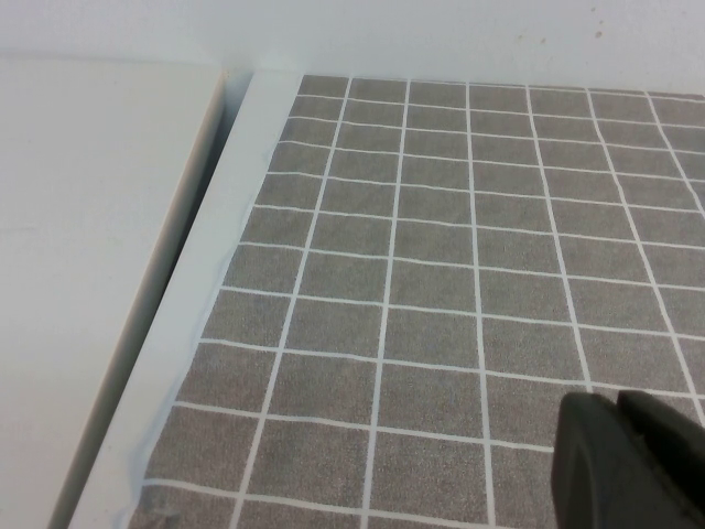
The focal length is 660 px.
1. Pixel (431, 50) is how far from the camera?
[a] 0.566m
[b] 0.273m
a
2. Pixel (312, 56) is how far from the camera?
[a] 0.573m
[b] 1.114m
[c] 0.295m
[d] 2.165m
a
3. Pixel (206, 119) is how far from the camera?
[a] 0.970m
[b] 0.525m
b
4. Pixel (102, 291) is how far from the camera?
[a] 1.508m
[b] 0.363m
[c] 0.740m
b
